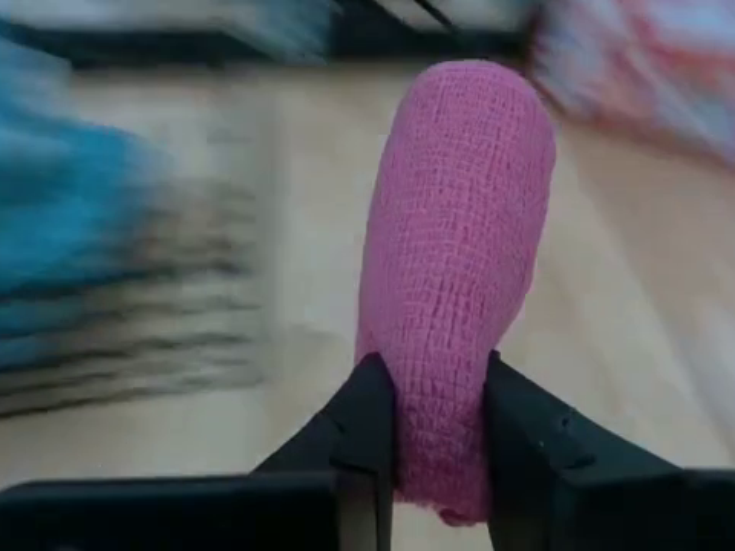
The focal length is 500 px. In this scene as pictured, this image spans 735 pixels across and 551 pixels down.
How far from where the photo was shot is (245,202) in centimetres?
32.0

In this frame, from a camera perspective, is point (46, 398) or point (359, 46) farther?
point (359, 46)

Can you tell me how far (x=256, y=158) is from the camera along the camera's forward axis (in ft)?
1.139

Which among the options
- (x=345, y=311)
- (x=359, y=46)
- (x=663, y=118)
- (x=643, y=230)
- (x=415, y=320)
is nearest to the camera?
(x=415, y=320)

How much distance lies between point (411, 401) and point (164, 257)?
24.1cm

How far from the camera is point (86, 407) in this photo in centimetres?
23.3

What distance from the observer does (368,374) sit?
0.090 meters

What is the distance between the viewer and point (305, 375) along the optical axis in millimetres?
245

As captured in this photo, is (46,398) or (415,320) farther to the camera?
(46,398)

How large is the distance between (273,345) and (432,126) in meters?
0.165

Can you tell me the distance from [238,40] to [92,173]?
0.216 metres

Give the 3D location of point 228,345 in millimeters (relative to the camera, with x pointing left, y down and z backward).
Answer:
(71, 36, -255)

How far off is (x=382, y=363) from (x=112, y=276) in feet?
0.775

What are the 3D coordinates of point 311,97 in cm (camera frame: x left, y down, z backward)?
(4.4, -14.1, -39.5)

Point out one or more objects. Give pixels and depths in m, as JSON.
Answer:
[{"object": "pink tube", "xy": [454, 276], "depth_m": 0.099}]

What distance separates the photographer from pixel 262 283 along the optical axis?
0.919ft

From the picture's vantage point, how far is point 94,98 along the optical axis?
38.9cm

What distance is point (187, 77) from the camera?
0.410 m
